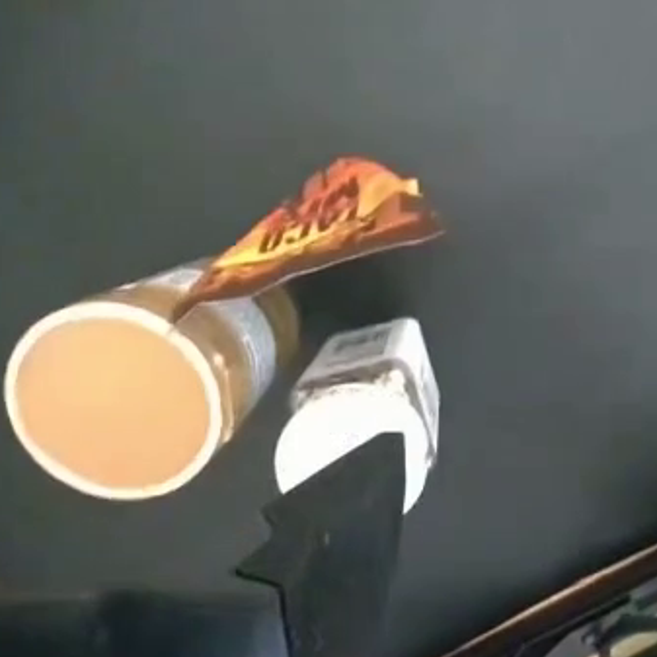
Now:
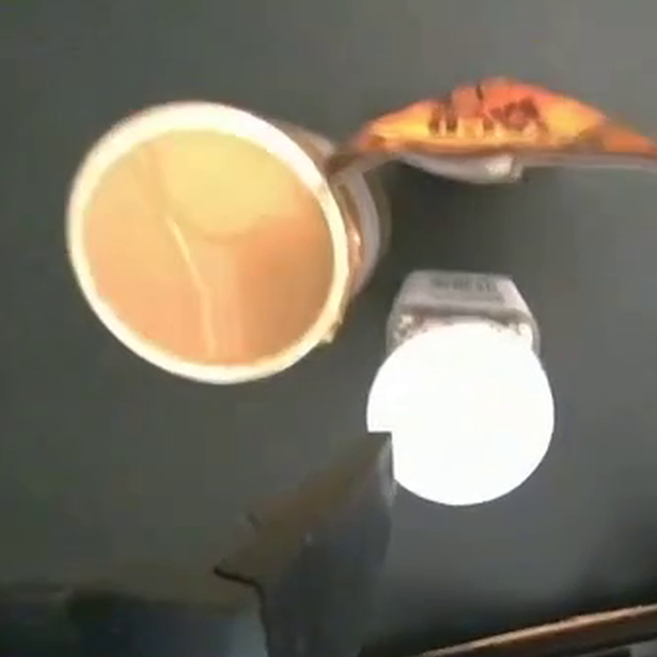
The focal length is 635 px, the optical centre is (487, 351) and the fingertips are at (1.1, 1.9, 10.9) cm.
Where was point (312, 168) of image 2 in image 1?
[159, 319]
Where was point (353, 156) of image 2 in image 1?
[193, 299]
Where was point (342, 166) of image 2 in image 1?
[187, 309]
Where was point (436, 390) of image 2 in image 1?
[327, 450]
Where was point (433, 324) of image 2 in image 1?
[321, 393]
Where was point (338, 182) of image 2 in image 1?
[193, 318]
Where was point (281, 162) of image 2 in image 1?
[131, 323]
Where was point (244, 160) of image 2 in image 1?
[109, 332]
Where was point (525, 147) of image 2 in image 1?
[319, 246]
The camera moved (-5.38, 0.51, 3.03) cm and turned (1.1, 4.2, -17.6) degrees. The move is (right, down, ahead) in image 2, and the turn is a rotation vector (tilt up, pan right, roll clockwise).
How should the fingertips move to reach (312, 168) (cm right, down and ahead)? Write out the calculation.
Match in image 1: (159, 319)
Lens distortion: small
Without the rotation = (159, 319) rotated by (-1.1, -4.2, 17.6) degrees = (124, 221)
Disparity in x = 124 - 312 = -188 px
Pixels from centre = 124 - 487 = -363 px
Depth = (focal length * move right - pixels from centre * move ahead) / disparity = (635 * (-5.38) - (-363) * 3.03) / (-188) = (-3416.3 - (-1099.89)) / (-188) = -2316.41 / (-188) = 12.3 cm
Right of the camera = (x - centre x) * depth / focal length = (312 - 487) * 12.3 / 635 = -3.4 cm
Down from the camera = (y - centre y) * depth / focal length = (168 - 351) * 12.3 / 635 = -3.5 cm
From the fingertips = (right, down, depth) - fingertips = (-3.4, -3.5, 12.3) - (1.1, 1.9, 10.9) = (-4.5, -5.4, 1.4) cm
Is that point where the fingertips would close? no
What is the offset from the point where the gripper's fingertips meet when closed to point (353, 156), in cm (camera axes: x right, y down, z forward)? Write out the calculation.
Match in image 1: (193, 299)
Lens distortion: small
Without the rotation = (193, 299) rotated by (-1.1, -4.2, 17.6) degrees = (165, 213)
Disparity in x = 165 - 353 = -188 px
Pixels from centre = 165 - 487 = -322 px
Depth = (focal length * move right - pixels from centre * move ahead) / disparity = (635 * (-5.38) - (-322) * 3.03) / (-188) = (-3416.3 - (-975.66)) / (-188) = -2440.64 / (-188) = 13.0 cm
Right of the camera = (x - centre x) * depth / focal length = (353 - 487) * 13.0 / 635 = -2.7 cm
Down from the camera = (y - centre y) * depth / focal length = (156 - 351) * 13.0 / 635 = -4.0 cm
From the fingertips = (right, down, depth) - fingertips = (-2.7, -4.0, 13.0) - (1.1, 1.9, 10.9) = (-3.8, -5.9, 2.1) cm
Is that point where the fingertips would close? no
